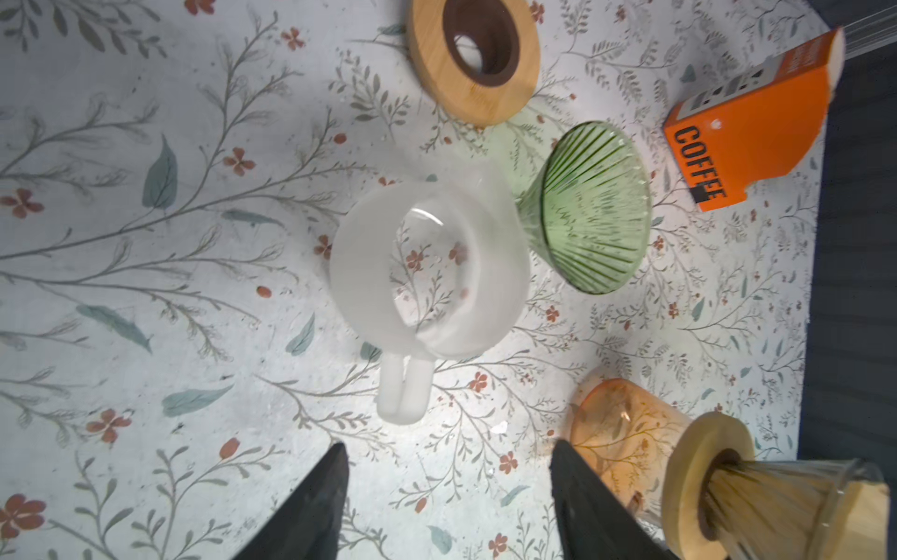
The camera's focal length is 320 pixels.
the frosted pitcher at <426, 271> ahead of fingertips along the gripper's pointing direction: 14 centimeters.
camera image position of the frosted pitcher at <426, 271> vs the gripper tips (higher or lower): Higher.
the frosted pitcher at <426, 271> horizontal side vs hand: Left.
